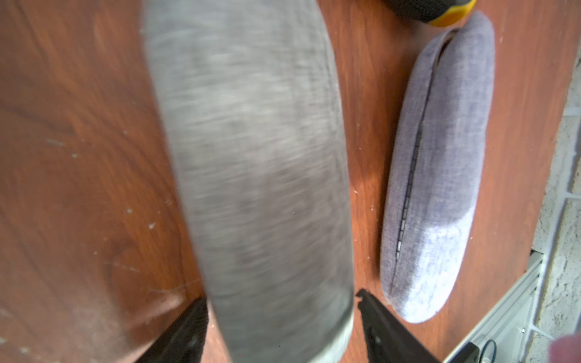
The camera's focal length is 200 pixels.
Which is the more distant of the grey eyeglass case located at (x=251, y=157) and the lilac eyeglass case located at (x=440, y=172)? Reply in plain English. Between the grey eyeglass case located at (x=251, y=157) and the lilac eyeglass case located at (x=440, y=172), the object deeper in the scene is the lilac eyeglass case.
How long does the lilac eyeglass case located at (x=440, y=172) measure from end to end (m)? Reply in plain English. The true length of the lilac eyeglass case located at (x=440, y=172), not its pixel size, is 0.155 m.
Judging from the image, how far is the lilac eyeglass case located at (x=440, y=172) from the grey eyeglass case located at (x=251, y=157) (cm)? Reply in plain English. The grey eyeglass case located at (x=251, y=157) lies at a distance from the lilac eyeglass case located at (x=440, y=172) of about 9.3 cm.
